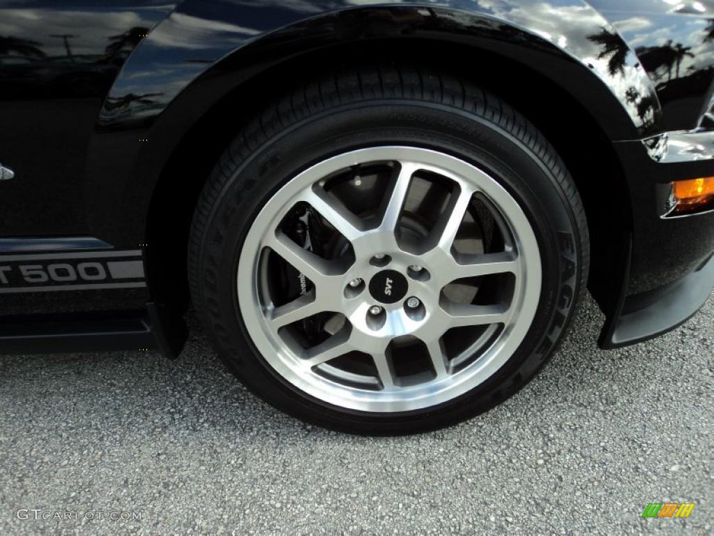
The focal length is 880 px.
distance from camera to the tire, in feet?
4.5 ft
Camera-to-silver alloy wheel at (x=391, y=260) range, in feet?
4.8 ft
Please determine whether the spot at pixel (x=659, y=360) is closer to the camera than the spot at pixel (x=309, y=137). Reply YES or NO.
NO
Work out how far the tire at (x=371, y=135) is from the black brake caliper at (x=311, y=241). Answer in feet.
0.9 ft
